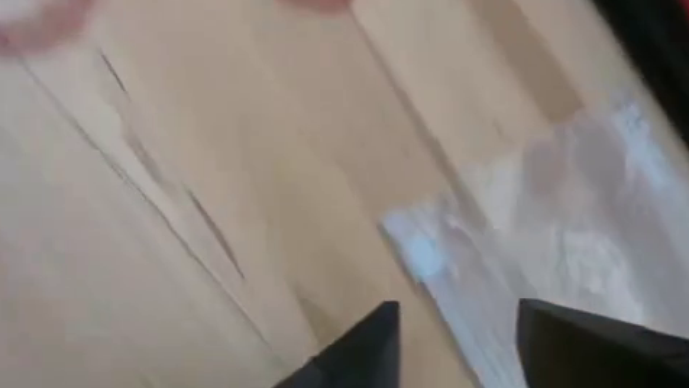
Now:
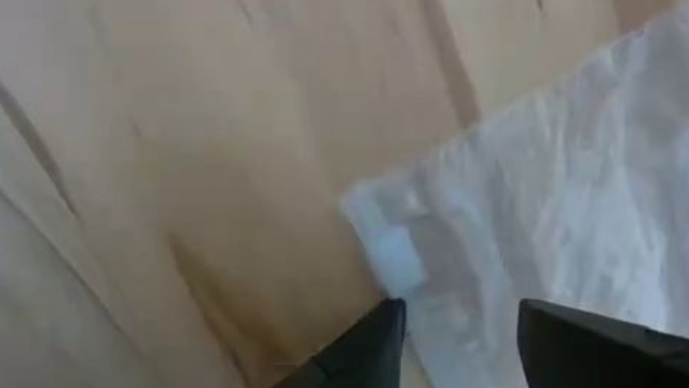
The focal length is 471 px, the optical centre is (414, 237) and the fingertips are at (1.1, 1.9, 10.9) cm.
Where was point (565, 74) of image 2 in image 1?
[513, 151]
